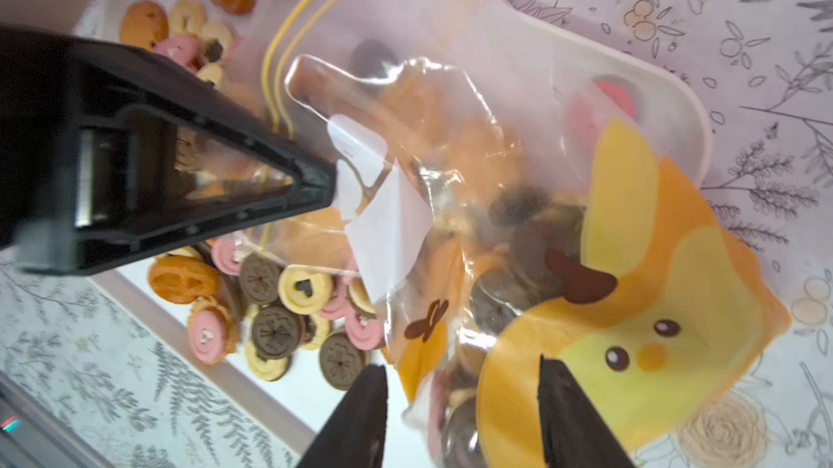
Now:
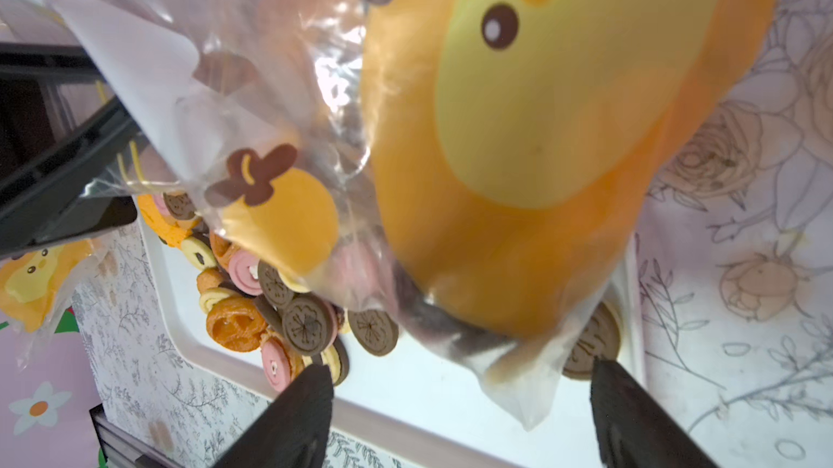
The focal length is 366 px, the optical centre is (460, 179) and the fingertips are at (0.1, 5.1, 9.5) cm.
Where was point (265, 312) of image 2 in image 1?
[231, 292]
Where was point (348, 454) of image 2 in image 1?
[235, 429]
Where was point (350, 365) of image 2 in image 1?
[290, 370]
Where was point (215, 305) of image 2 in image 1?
[172, 257]
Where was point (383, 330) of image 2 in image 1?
[351, 374]
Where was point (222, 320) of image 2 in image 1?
[175, 275]
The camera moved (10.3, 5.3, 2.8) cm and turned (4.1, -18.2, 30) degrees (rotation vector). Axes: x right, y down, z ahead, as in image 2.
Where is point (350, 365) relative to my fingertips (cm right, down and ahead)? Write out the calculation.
In image 1: (290, 370)
Lens distortion: small
Corrected for the turn = (290, 370) rotated by (-4.1, 18.2, -30) degrees = (528, 424)
Parallax in x = 528 - 350 = 178 px
Pixels from centre = 528 - 460 = 68 px
Depth = (focal length * move right - pixels from centre * move ahead) / parallax = (366 * 10.3 - 68 * 2.8) / 178 = (3769.8 - 190.4) / 178 = 3579.4 / 178 = 20.1 cm
Right of the camera: about -6.0 cm
Down from the camera: about 9.6 cm
From the fingertips = (right, down, depth) - fingertips = (-6.0, 9.6, 20.1) - (0.1, 5.1, 9.5) = (-6.1, 4.5, 10.6) cm
Would the fingertips close on that exact spot? no
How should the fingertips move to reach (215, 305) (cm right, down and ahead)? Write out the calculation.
In image 1: (172, 257)
Lens distortion: small
Corrected for the turn = (172, 257) rotated by (-4.1, 18.2, -30) degrees = (387, 361)
Parallax in x = 387 - 215 = 172 px
Pixels from centre = 387 - 460 = -73 px
Depth = (focal length * move right - pixels from centre * move ahead) / parallax = (366 * 10.3 - (-73) * 2.8) / 172 = (3769.8 - (-204.4)) / 172 = 3974.2 / 172 = 23.1 cm
Right of the camera: about -15.5 cm
Down from the camera: about 7.5 cm
From the fingertips = (right, down, depth) - fingertips = (-15.5, 7.5, 23.1) - (0.1, 5.1, 9.5) = (-15.6, 2.4, 13.6) cm
Would the fingertips close on that exact spot? no
